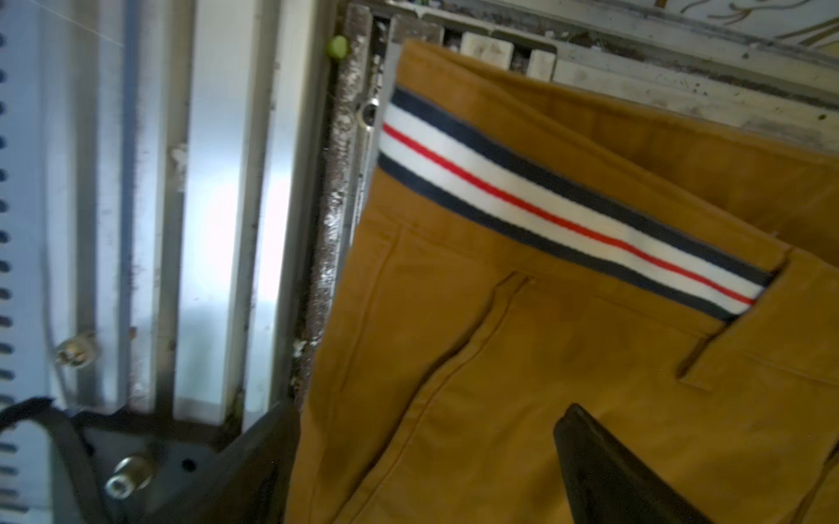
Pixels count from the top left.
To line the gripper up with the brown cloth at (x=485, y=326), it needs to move 0.02 meters right.
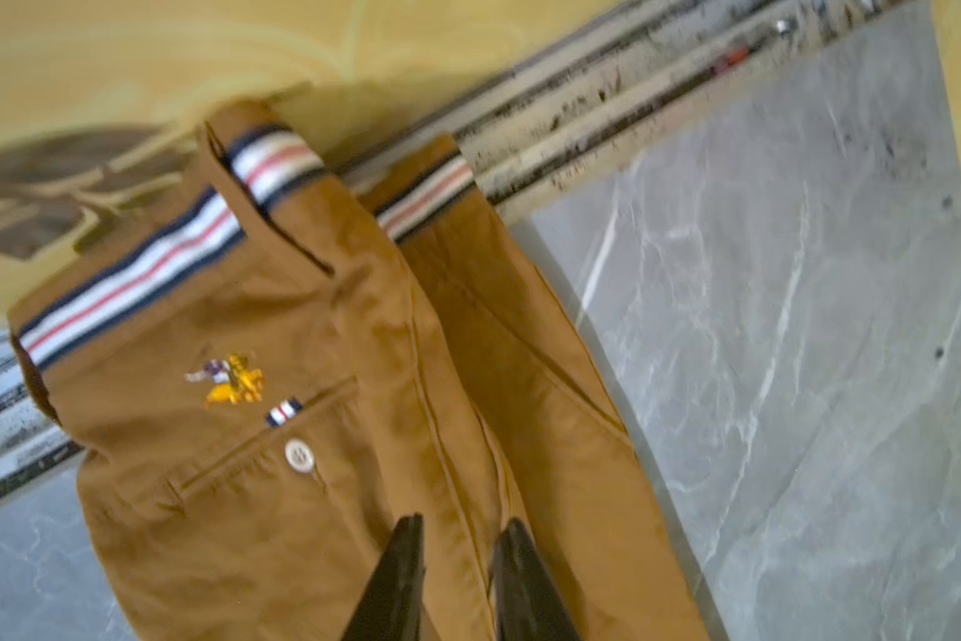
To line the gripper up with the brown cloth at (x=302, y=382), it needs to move 0.07 meters left.
